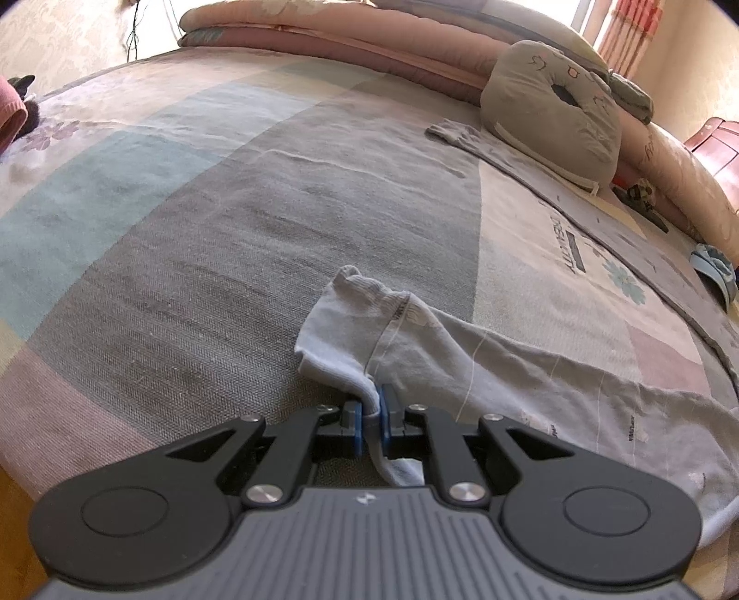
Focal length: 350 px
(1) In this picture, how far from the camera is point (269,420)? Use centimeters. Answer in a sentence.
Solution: Point (269,420) lies at roughly 13.8 centimeters from the camera.
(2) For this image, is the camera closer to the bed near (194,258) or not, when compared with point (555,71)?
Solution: Yes
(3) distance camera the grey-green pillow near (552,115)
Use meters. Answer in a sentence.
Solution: The camera sees the grey-green pillow near (552,115) at a depth of 0.473 meters.
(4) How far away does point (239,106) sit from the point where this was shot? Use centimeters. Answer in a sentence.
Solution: The range from the camera to point (239,106) is 35.8 centimeters.
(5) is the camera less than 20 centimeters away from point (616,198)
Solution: No
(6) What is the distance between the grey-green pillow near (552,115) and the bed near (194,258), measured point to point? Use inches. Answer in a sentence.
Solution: The distance separating the grey-green pillow near (552,115) and the bed near (194,258) is roughly 23.8 inches.
